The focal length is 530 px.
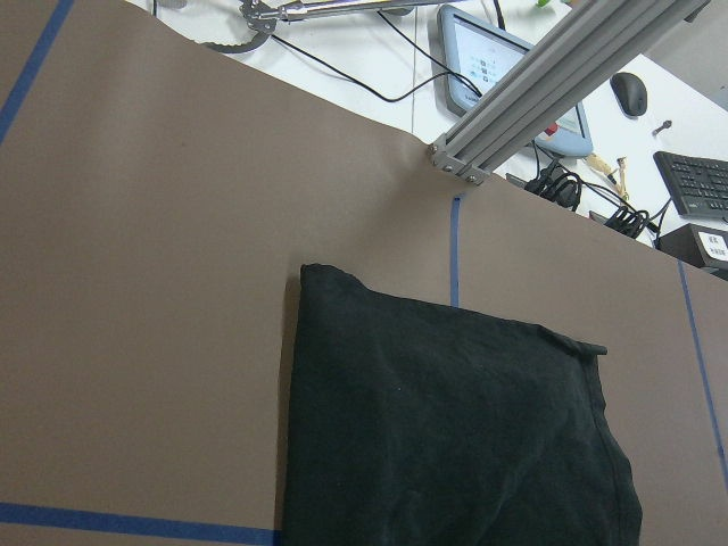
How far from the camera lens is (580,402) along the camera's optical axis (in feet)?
1.776

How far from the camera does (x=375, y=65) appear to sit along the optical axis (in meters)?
0.768

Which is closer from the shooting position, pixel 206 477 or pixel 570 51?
pixel 206 477

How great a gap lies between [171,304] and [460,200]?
0.329 meters

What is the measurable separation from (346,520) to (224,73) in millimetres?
396

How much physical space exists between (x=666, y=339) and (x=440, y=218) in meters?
0.351

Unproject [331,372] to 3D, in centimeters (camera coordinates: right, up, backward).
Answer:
(-2.5, -7.5, -40.9)

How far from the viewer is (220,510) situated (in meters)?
0.347

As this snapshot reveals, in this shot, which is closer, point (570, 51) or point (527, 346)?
point (570, 51)

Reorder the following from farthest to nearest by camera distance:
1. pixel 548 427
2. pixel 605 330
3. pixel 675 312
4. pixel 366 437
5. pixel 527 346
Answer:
pixel 675 312
pixel 605 330
pixel 527 346
pixel 548 427
pixel 366 437

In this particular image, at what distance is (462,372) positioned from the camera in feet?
1.577

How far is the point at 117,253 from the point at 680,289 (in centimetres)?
70.7

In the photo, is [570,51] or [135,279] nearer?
[135,279]

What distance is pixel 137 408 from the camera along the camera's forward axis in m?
0.347

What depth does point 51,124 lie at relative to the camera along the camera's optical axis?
393 millimetres

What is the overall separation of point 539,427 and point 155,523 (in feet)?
1.120

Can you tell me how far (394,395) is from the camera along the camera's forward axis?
43.3cm

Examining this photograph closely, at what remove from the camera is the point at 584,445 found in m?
0.517

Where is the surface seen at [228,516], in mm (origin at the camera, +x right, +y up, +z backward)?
(-90, -159, -348)

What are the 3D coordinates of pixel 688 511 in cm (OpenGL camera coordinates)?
(35.0, -25.4, -56.7)

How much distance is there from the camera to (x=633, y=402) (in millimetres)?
592

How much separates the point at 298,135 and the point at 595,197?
1.931ft

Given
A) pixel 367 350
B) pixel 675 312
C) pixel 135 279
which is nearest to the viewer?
pixel 135 279
